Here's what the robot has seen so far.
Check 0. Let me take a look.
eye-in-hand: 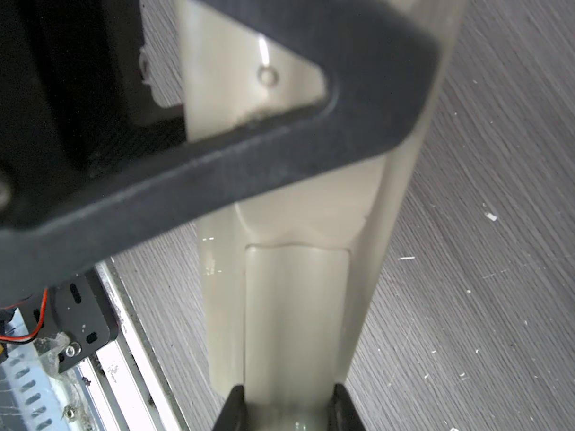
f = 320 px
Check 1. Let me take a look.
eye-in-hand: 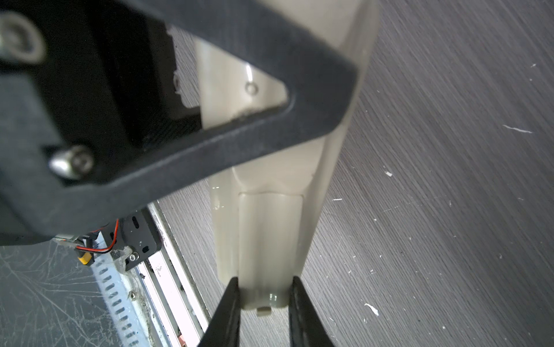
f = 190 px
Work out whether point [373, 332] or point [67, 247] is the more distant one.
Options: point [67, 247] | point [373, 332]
point [67, 247]
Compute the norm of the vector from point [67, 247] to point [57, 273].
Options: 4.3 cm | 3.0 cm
4.3 cm
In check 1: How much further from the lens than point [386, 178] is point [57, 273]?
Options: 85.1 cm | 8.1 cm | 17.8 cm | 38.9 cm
8.1 cm
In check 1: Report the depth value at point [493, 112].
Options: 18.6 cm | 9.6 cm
18.6 cm
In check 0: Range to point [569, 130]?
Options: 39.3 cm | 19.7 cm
19.7 cm
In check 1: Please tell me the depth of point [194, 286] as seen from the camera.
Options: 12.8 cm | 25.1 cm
25.1 cm
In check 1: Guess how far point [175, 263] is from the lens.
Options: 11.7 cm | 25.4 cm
25.4 cm
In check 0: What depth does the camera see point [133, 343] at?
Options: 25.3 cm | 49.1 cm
25.3 cm
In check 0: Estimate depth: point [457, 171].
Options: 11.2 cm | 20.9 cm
20.9 cm
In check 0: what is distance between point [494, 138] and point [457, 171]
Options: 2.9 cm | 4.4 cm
2.9 cm
